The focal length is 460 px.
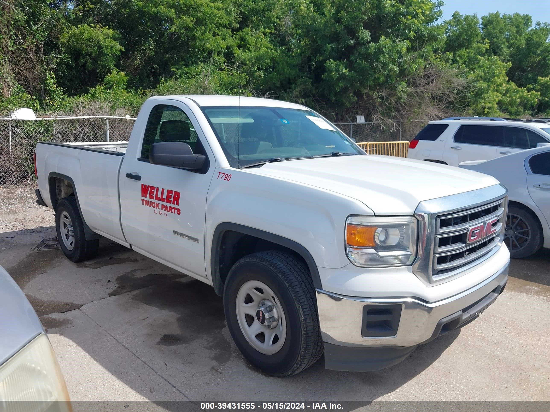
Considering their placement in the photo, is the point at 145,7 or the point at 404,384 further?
the point at 145,7

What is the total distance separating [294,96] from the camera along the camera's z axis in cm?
1534

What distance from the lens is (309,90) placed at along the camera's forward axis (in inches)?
611

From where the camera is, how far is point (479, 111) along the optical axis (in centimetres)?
1912

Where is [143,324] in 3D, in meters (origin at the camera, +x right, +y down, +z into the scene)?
(-1.20, 1.07, 4.22)

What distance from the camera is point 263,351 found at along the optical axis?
3322 millimetres

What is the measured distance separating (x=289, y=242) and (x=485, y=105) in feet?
60.6

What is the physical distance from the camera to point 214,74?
51.5ft

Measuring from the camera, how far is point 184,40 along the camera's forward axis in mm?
16609

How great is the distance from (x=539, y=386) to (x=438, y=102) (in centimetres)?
1617

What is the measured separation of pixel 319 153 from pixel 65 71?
14923 millimetres

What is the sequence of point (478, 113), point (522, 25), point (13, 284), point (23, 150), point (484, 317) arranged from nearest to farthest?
point (13, 284), point (484, 317), point (23, 150), point (478, 113), point (522, 25)

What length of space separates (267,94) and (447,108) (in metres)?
7.72

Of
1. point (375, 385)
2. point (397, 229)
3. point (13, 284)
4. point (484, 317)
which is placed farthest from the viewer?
point (484, 317)

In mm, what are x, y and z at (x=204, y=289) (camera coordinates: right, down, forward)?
(-780, 914, 5109)

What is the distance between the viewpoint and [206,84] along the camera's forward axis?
14.3 metres

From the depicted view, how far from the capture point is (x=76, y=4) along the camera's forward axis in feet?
55.4

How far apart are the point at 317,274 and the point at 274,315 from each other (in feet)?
1.84

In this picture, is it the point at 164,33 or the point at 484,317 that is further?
the point at 164,33

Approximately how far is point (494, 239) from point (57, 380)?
3209 mm

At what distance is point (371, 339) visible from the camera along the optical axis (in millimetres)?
2807

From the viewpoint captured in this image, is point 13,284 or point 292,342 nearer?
point 13,284

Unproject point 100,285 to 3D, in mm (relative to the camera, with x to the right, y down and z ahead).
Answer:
(-1943, 883, 5176)
